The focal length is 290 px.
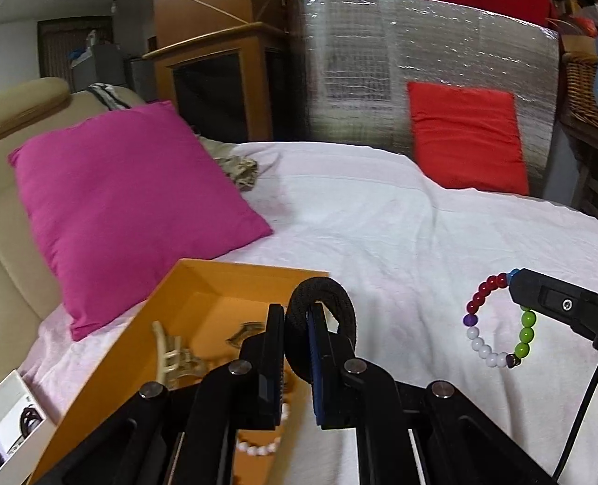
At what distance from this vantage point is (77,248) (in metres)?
0.297

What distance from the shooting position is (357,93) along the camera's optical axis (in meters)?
0.904

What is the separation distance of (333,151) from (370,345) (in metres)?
0.503

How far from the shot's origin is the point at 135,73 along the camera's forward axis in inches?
135.49

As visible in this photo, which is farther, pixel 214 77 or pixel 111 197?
pixel 214 77

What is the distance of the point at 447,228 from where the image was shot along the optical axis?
48.3 centimetres

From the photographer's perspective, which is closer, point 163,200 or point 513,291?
point 513,291

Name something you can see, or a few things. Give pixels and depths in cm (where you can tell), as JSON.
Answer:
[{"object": "open orange box", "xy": [180, 292], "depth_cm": 34.8}, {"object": "dark ornament", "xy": [245, 332]}, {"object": "red cushion", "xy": [468, 139], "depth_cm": 71.3}, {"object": "magenta cushion", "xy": [129, 203], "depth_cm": 35.2}, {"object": "silver foil panel", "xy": [422, 60], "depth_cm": 75.4}, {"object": "black fabric hair tie", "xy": [323, 292]}]

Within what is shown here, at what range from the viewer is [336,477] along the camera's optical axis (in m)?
0.172

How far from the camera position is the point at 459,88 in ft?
2.460

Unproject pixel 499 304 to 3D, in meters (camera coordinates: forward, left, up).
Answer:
(0.302, -0.264, -0.082)

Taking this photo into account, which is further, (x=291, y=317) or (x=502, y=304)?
(x=502, y=304)

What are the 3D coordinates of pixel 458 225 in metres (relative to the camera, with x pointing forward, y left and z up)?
(0.488, -0.306, 0.031)

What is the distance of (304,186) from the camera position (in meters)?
0.594

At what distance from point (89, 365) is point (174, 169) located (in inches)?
12.90

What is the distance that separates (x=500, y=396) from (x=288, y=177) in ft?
1.793

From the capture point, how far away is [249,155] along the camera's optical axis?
668 millimetres

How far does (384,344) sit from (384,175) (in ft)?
1.315
